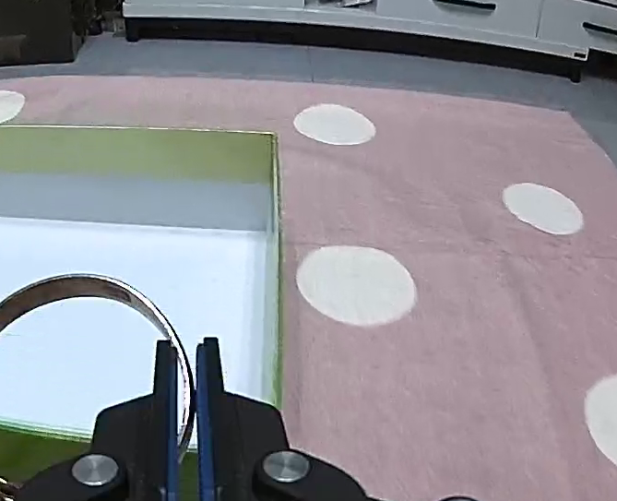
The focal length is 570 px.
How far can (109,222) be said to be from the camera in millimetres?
353

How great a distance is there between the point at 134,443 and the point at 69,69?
175.1 centimetres

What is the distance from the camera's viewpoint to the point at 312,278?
34.2 centimetres

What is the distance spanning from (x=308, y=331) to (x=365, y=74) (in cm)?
153.5

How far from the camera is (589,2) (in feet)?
5.659

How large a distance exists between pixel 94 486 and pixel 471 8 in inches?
77.21

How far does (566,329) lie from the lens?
1.081 ft

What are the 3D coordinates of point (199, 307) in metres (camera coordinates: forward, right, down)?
(0.310, -0.060, 0.032)

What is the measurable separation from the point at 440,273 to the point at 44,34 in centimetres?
164.1

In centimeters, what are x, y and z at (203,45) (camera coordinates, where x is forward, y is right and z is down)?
(178.6, -33.6, -68.3)

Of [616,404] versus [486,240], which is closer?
[616,404]

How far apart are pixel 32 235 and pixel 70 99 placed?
7.76 inches

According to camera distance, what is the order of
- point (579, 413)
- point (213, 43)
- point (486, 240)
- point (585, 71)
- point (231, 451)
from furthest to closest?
1. point (585, 71)
2. point (213, 43)
3. point (486, 240)
4. point (579, 413)
5. point (231, 451)

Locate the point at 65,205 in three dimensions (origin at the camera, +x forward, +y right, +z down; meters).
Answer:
(0.342, -0.156, -0.029)

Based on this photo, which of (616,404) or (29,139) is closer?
(616,404)

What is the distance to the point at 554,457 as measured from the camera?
0.850 feet

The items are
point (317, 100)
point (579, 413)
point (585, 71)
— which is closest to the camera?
point (579, 413)

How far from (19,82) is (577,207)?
1.746ft

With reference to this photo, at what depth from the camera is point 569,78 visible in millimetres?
1942

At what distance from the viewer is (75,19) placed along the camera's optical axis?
1589 mm

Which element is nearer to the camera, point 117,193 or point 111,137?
point 111,137

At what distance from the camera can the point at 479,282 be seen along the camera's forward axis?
0.355m

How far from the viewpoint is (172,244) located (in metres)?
0.347
